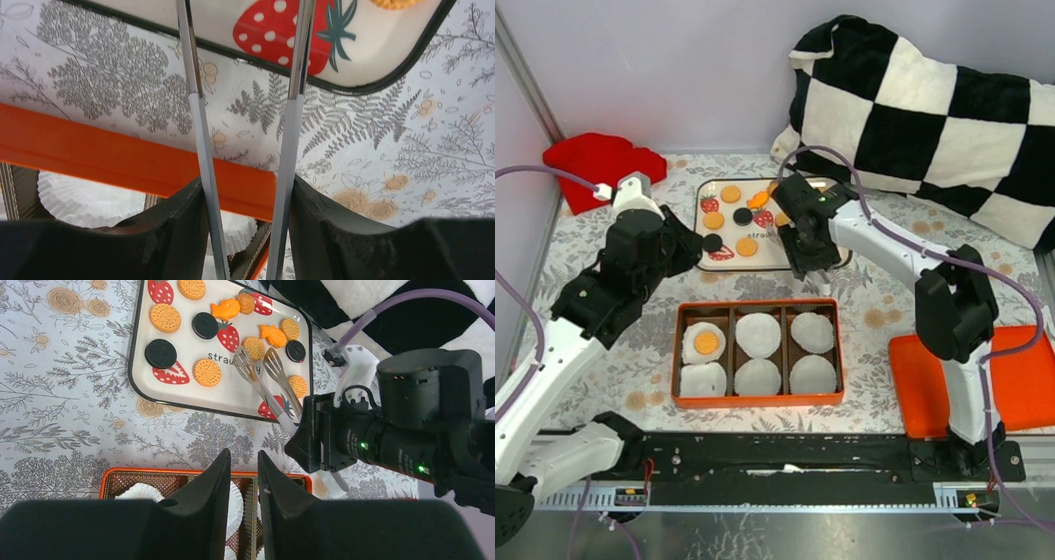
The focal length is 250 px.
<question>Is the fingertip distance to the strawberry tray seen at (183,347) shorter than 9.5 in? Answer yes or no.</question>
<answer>No.</answer>
